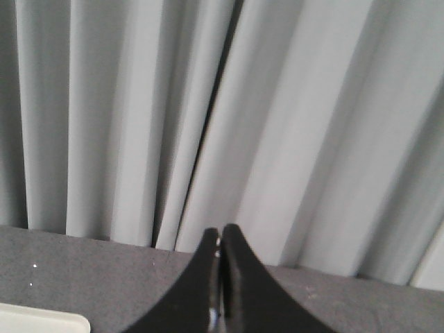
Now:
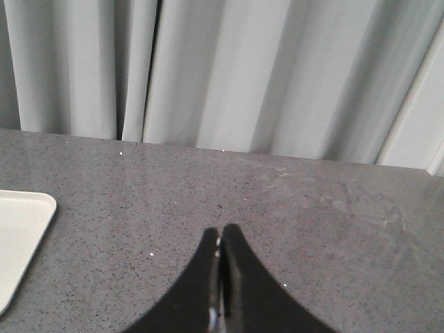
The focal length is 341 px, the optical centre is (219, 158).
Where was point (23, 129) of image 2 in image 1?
[67, 234]
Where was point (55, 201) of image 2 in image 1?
[89, 323]
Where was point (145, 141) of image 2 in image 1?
[177, 250]
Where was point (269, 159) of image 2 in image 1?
[298, 275]
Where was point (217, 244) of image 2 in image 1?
on the gripper
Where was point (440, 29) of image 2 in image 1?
out of view
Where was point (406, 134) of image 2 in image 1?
[440, 258]
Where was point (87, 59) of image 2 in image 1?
[132, 178]
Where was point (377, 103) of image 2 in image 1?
[408, 226]
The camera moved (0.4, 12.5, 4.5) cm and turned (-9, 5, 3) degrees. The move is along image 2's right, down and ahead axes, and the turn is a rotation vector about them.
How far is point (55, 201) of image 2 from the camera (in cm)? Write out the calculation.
In image 1: (89, 323)
Lens distortion: small
With the camera's turn undone = (89, 323) rotated by (9, -5, -3) degrees = (70, 273)
Disparity in y = 273 - 201 = 72 px
Pixels from centre = 273 - 158 = 115 px
Depth = (focal length · move down - pixels from centre · move ahead) / disparity = (341 · 12.5 - 115 · 4.5) / 72 = (4262.5 - 517.5) / 72 = 3745 / 72 = 52.0 cm
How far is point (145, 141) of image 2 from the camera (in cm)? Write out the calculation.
In image 1: (177, 250)
Lens distortion: small
With the camera's turn undone = (177, 250) rotated by (9, -5, -3) degrees = (152, 198)
Disparity in y = 198 - 141 = 57 px
Pixels from centre = 198 - 158 = 40 px
Depth = (focal length · move down - pixels from centre · move ahead) / disparity = (341 · 12.5 - 40 · 4.5) / 57 = (4262.5 - 180) / 57 = 4082.5 / 57 = 71.6 cm
